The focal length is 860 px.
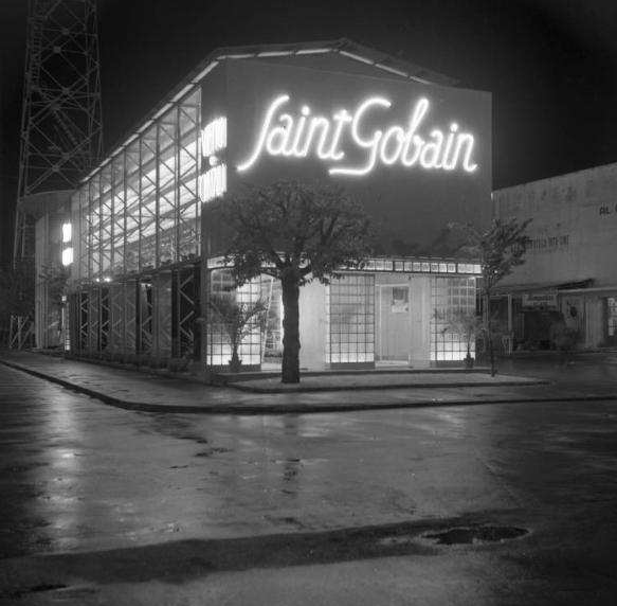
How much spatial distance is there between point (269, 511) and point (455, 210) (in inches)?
1025

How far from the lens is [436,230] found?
33.1m

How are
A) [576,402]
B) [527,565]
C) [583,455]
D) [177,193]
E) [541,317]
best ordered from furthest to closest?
[541,317], [177,193], [576,402], [583,455], [527,565]

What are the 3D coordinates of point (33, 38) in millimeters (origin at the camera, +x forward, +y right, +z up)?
(59438, -19014, 18246)

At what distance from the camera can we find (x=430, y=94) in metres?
33.2

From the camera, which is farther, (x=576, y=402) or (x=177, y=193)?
(x=177, y=193)

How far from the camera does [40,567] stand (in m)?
6.89

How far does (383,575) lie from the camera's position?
21.8ft

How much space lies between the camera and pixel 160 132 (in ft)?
123

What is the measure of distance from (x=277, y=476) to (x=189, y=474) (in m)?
1.16

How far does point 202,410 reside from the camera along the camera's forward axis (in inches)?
773

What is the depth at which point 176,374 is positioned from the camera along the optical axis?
101 ft

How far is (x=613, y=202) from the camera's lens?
46674 millimetres

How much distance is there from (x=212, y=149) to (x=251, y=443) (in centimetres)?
1806

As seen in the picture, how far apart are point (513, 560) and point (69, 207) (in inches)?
2343

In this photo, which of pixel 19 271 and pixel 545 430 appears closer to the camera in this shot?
pixel 545 430

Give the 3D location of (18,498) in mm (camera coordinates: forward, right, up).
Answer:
(9667, -3258, -2194)

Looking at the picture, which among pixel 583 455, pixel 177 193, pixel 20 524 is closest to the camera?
pixel 20 524

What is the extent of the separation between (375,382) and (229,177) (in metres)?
8.58

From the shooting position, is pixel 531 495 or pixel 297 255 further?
pixel 297 255

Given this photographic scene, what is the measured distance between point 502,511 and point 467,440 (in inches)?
222

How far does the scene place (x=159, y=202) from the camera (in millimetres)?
37126

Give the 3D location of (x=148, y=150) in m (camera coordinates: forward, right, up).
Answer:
(40.13, -7.45, 7.08)
